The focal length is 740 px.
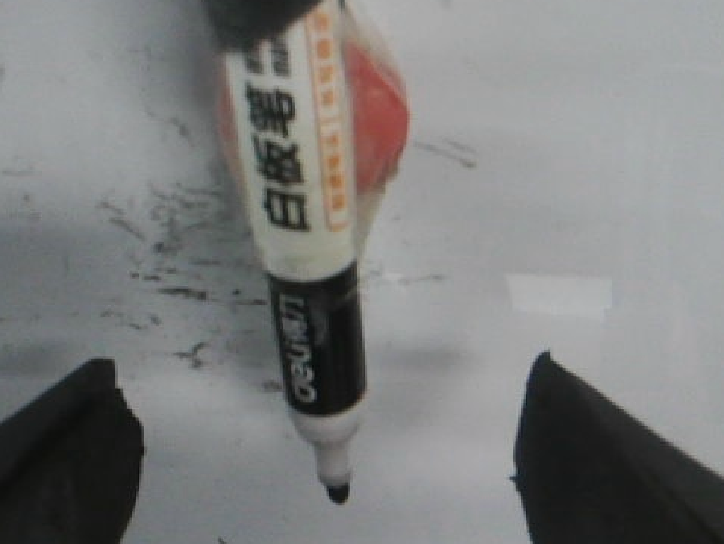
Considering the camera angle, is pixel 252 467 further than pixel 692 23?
Yes

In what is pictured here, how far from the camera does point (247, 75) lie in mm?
90

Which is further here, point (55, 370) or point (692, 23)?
point (55, 370)

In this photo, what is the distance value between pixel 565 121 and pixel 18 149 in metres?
0.092

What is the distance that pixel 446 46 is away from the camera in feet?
0.384

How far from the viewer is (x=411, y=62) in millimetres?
118

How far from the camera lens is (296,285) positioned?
10.8cm

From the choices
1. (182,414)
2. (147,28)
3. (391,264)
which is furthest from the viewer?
(182,414)

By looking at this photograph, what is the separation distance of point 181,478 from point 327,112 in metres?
0.113

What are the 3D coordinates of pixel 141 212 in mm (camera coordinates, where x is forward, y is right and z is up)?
(131, -39, 11)

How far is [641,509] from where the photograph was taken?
8.3cm

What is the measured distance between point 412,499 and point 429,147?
0.096 meters

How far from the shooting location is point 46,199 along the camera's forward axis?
0.421ft

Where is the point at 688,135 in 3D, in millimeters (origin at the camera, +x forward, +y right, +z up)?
(130, 56, 23)

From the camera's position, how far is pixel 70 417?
0.096 metres

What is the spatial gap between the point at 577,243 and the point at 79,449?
0.094 metres

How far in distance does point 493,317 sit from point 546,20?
6.0cm

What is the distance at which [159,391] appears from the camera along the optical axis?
0.158 metres

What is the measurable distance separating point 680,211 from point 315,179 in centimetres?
7.7

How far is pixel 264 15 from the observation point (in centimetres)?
8.5

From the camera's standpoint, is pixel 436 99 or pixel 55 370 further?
pixel 55 370

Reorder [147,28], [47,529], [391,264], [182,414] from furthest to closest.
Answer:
[182,414], [391,264], [147,28], [47,529]

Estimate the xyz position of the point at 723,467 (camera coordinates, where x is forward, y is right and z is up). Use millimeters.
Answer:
(185, 87, -47)
